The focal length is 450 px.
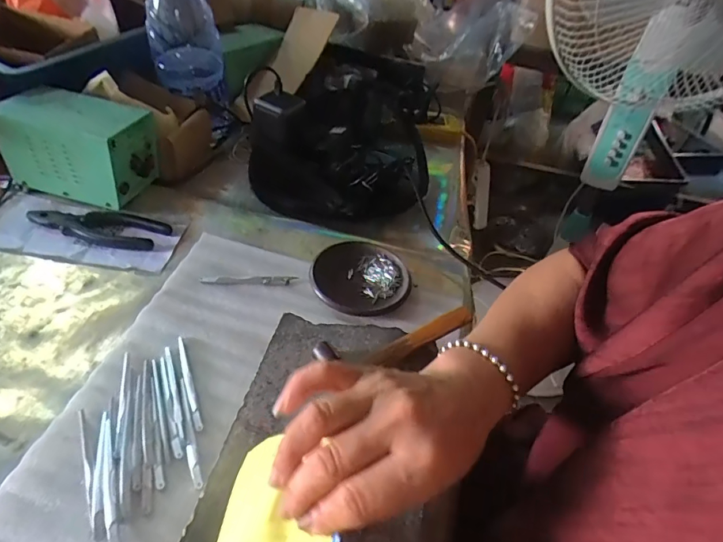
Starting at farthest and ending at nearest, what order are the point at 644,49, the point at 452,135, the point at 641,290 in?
the point at 452,135, the point at 644,49, the point at 641,290

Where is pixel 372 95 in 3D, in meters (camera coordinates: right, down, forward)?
(0.018, -0.292, 0.749)

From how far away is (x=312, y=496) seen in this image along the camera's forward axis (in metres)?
0.23

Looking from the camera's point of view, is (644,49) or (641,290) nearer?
(641,290)

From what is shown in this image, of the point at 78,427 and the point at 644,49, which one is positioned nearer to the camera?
the point at 78,427

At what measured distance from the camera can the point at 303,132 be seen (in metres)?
0.64

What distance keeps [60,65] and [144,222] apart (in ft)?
0.86

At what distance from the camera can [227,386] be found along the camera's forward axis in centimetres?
42.3

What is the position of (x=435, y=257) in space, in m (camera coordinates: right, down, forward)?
(0.096, -0.017, 0.592)

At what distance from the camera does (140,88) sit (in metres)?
0.68

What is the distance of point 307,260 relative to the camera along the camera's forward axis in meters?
0.55

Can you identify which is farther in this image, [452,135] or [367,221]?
[452,135]

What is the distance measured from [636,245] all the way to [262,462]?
11.73 inches

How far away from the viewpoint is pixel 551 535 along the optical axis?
0.26 m

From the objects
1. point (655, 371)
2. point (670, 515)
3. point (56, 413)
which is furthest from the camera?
point (56, 413)

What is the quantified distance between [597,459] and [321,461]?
15.8cm

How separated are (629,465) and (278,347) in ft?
0.87

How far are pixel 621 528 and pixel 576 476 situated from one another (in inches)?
1.59

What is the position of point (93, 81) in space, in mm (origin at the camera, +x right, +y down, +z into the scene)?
(-360, -255, 602)

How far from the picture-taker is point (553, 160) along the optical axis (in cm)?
154.9

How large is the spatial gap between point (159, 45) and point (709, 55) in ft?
2.34

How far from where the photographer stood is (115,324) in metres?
0.46

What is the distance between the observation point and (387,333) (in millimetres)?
416
